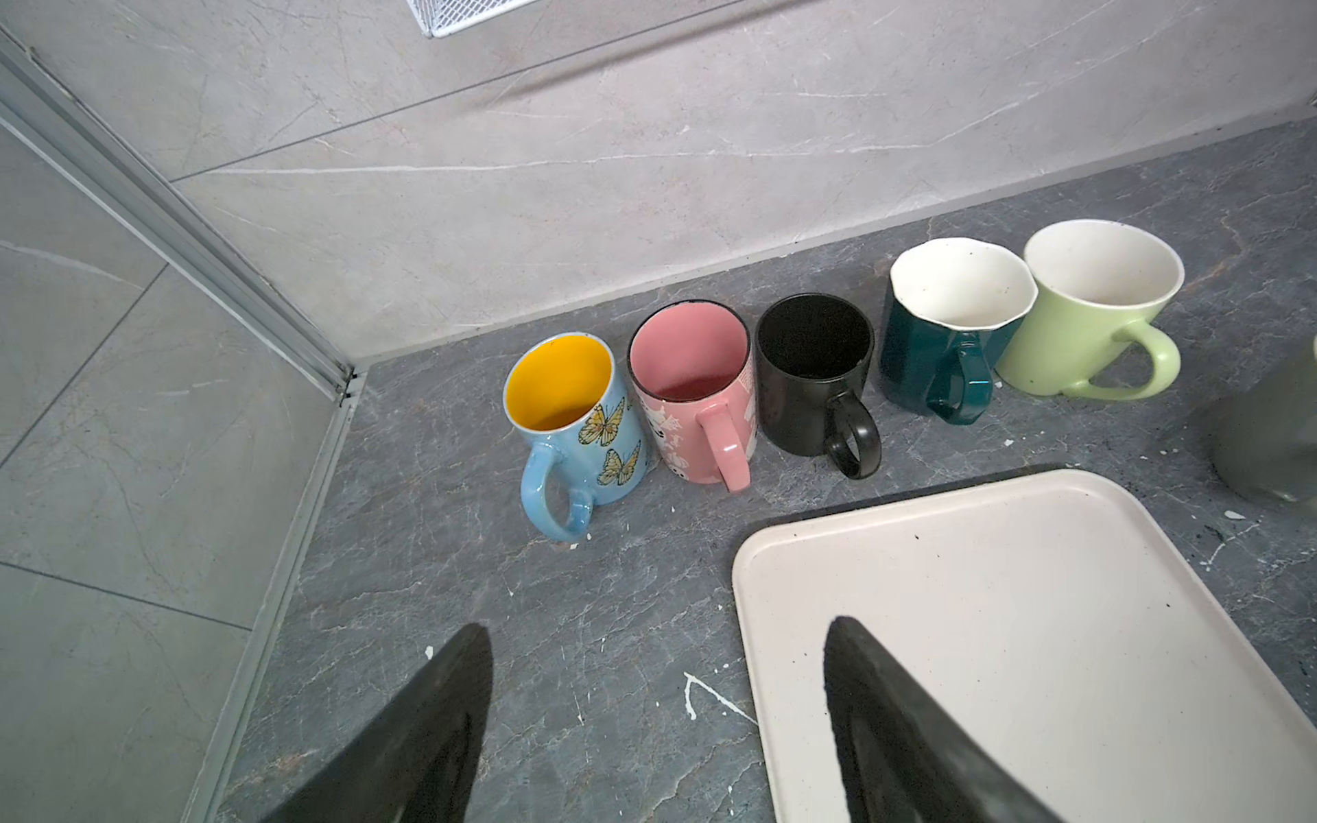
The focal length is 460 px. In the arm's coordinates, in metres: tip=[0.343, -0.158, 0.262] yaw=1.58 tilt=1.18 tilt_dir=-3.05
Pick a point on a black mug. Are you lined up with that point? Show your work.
Black mug: pixel (811, 332)
Spot straight below the gripper: (736, 756)
Offset right in the picture ~ 0.094 m
Offset up in the picture ~ 0.243 m
Picture right, in the arm's axes = (cos(yaw), sin(yaw)) = (cos(1.58), sin(1.58)) = (-0.009, 1.000)
Picture up, in the arm's axes = (-sin(yaw), cos(yaw)) = (-1.000, -0.009)
Move = offset right * picture right + offset up * picture up = 0.094 * (-0.009, 1.000) + 0.243 * (-1.000, -0.009) = (-0.244, 0.092) m
Goal = tip + move = (0.343, -0.158) + (-0.244, 0.092) = (0.099, -0.066) m
Distance to move = sqrt((-0.244)**2 + 0.092**2) = 0.261 m
Lined up (within 0.02 m)? 0.261 >= 0.02, so no
